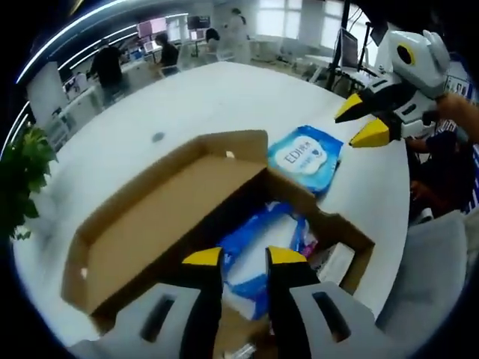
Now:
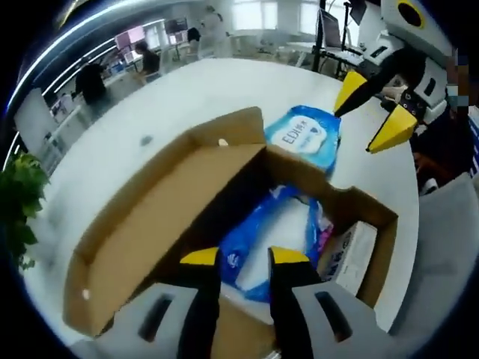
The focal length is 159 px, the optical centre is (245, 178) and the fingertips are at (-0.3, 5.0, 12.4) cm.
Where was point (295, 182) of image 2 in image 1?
[288, 200]
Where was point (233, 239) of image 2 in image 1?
[228, 242]
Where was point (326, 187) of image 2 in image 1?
[314, 210]
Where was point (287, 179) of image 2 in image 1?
[282, 196]
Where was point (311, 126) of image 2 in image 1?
[314, 147]
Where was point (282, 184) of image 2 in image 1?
[277, 200]
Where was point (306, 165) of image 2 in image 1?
[299, 189]
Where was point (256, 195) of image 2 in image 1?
[252, 207]
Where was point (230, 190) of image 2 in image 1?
[230, 201]
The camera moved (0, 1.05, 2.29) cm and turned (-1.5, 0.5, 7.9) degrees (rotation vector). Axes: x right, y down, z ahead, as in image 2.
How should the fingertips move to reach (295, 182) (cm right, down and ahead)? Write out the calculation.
Match in image 1: (288, 200)
Lens distortion: small
Corrected for the turn = (288, 200) rotated by (1.5, -0.5, -7.9) degrees = (289, 190)
Shift in y = 190 − 182 = 8 px, too small to triangulate
Estimated depth ≈ 15.4 cm
Right of the camera ≈ 5.0 cm
Down from the camera ≈ 0.4 cm
Offset = (right, down, depth) − fingertips = (5.0, 0.4, 15.4) − (-0.3, 5.0, 12.4) = (5.3, -4.6, 3.0) cm
Between the fingers? no
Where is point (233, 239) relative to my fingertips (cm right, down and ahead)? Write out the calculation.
Match in image 1: (228, 242)
Lens distortion: small
Corrected for the turn = (228, 242) rotated by (1.5, -0.5, -7.9) degrees = (235, 239)
Shift in x = 235 − 233 = 2 px, too small to triangulate
Estimated depth ≈ 13.5 cm
Right of the camera ≈ -1.1 cm
Down from the camera ≈ 5.5 cm
Offset = (right, down, depth) − fingertips = (-1.1, 5.5, 13.5) − (-0.3, 5.0, 12.4) = (-0.8, 0.5, 1.1) cm
Between the fingers? maybe
